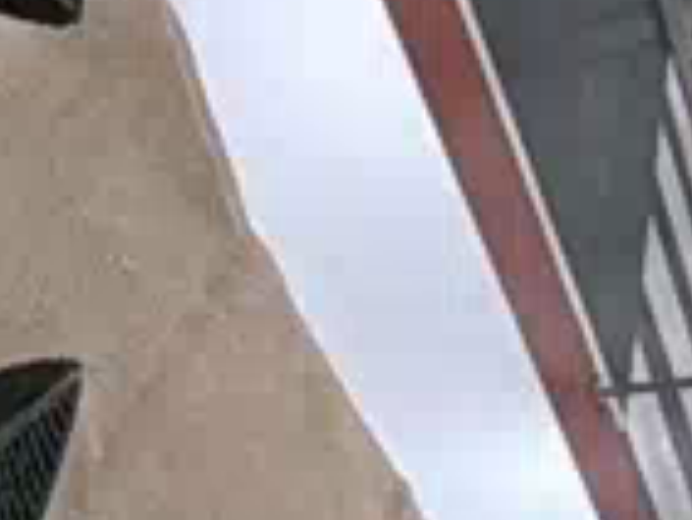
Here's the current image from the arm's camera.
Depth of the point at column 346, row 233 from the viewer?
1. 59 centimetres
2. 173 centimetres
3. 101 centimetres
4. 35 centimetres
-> 1
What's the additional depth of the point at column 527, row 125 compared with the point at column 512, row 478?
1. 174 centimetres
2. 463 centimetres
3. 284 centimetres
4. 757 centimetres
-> 3
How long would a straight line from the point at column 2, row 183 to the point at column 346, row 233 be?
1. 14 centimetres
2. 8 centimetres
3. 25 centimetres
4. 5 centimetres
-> 3
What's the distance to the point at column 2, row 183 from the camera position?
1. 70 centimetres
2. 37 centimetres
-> 2
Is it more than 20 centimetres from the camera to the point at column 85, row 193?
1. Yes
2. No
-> 1
